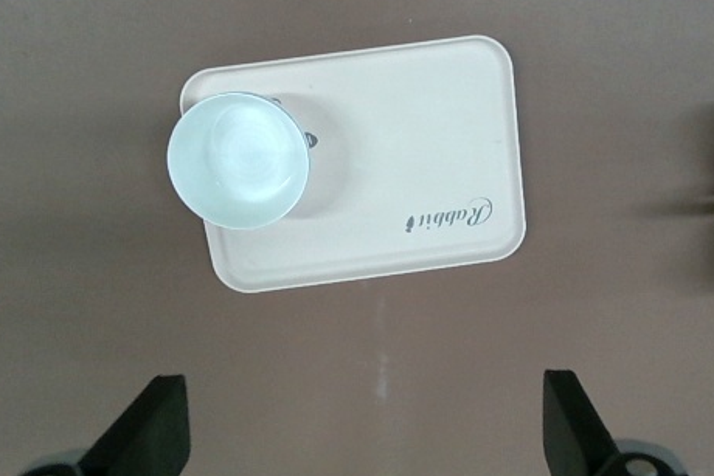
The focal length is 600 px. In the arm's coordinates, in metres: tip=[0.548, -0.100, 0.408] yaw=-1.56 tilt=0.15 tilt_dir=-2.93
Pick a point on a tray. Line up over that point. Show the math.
Tray: at (433, 134)
Going straight down, the gripper lands at: (381, 119)
Error right in the image ≈ 0.048 m
Error up in the image ≈ -0.015 m
Image right, in the arm's axes = (cos(yaw), sin(yaw)) = (cos(-1.56), sin(-1.56)) = (0.011, -1.000)
Image up, in the arm's axes = (-sin(yaw), cos(yaw)) = (1.000, 0.011)
Move = error right · image right + error up · image up = 0.048 · (0.011, -1.000) + (-0.015) · (1.000, 0.011) = (-0.014, -0.048) m
Goal = tip + move = (0.548, -0.100) + (-0.014, -0.048) = (0.534, -0.148) m
Distance to move = √((-0.014)² + (-0.048)²) = 0.050 m
Lined up already (within 0.02 m)? 0.050 ≥ 0.02, so no
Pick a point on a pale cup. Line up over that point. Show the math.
Pale cup: at (239, 160)
Going straight down, the gripper lands at: (381, 119)
Error right in the image ≈ -0.131 m
Error up in the image ≈ -0.033 m
Image right, in the arm's axes = (cos(yaw), sin(yaw)) = (cos(-1.56), sin(-1.56)) = (0.011, -1.000)
Image up, in the arm's axes = (-sin(yaw), cos(yaw)) = (1.000, 0.011)
Move = error right · image right + error up · image up = -0.131 · (0.011, -1.000) + (-0.033) · (1.000, 0.011) = (-0.034, 0.131) m
Goal = tip + move = (0.548, -0.100) + (-0.034, 0.131) = (0.514, 0.031) m
Distance to move = √((-0.034)² + 0.131²) = 0.135 m
Lined up already (within 0.02 m)? 0.135 ≥ 0.02, so no
